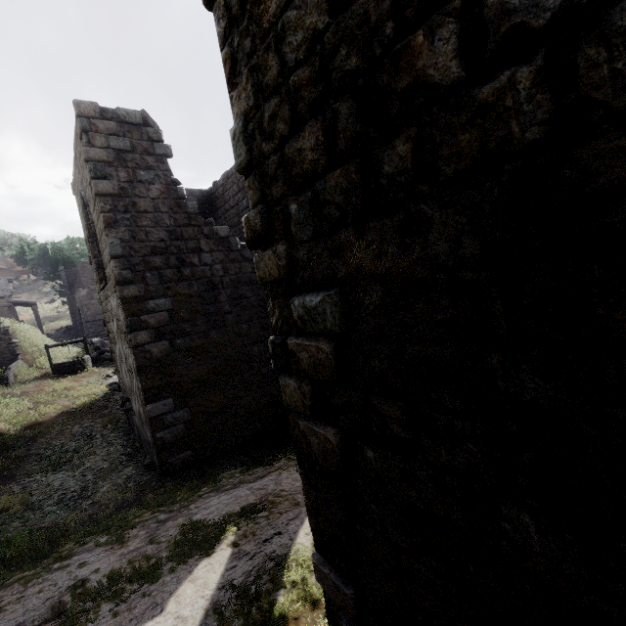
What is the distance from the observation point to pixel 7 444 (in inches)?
463

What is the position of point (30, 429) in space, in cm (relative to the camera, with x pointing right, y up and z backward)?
(-1138, -471, -1262)

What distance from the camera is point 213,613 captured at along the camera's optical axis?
458 cm

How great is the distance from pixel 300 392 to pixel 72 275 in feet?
177

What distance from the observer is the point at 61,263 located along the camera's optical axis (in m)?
53.1

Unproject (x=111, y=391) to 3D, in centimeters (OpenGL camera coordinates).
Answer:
(-1074, -419, -1664)

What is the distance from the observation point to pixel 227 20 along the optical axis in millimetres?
2912

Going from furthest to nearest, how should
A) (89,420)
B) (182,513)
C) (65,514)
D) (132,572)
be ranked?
(89,420) > (65,514) > (182,513) > (132,572)

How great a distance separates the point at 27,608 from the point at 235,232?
12.8 metres

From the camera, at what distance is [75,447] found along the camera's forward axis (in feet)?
38.7

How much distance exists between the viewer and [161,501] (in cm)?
750

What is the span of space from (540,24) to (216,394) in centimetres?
1037

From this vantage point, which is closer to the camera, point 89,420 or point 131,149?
point 131,149

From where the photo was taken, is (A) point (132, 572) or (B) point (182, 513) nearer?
(A) point (132, 572)

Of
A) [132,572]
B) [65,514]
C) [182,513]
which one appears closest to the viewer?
[132,572]

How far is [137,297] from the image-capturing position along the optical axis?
8.79m

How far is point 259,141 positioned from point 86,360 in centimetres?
2245

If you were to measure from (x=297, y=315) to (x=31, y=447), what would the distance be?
14522mm

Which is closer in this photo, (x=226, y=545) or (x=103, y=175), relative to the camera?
(x=226, y=545)

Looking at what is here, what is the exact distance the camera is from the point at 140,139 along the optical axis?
9016mm

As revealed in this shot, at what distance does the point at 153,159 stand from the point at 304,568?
10.6 meters

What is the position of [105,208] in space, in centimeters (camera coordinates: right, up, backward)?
(-559, 280, -841)

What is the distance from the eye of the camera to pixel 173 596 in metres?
4.89
